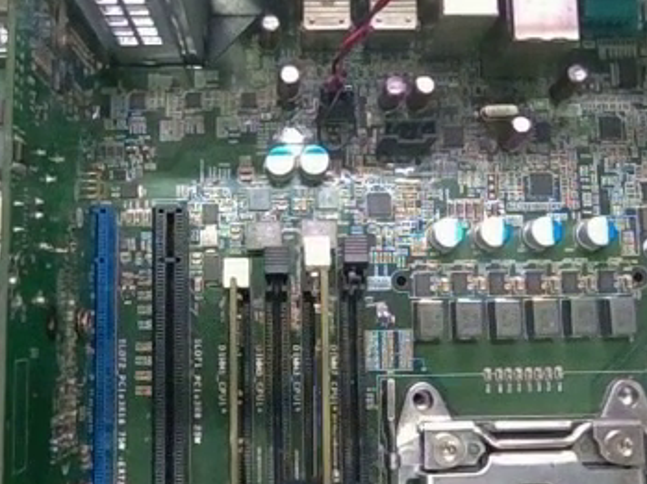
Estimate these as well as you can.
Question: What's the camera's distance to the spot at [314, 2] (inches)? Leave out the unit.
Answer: 7.7

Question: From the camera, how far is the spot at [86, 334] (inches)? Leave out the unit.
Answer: 7.0

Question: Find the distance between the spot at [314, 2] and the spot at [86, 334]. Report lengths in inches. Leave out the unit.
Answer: 4.1

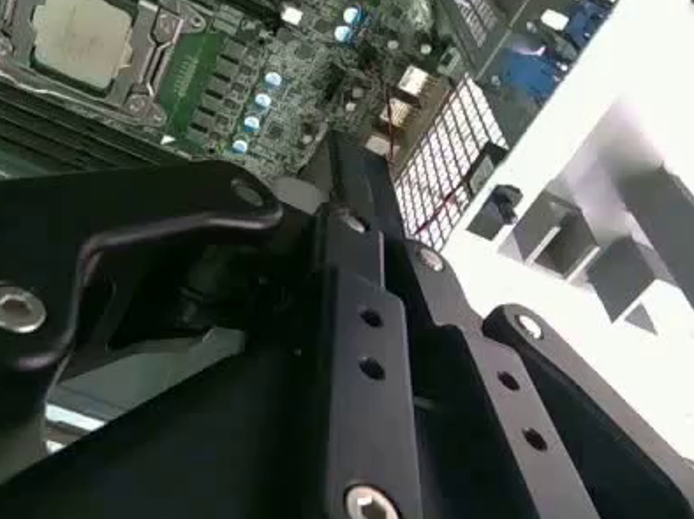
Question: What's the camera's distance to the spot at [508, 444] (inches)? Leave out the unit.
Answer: 3.3

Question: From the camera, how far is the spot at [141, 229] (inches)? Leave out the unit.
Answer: 3.7

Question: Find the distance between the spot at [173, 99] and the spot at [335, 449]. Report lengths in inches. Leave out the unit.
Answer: 12.1

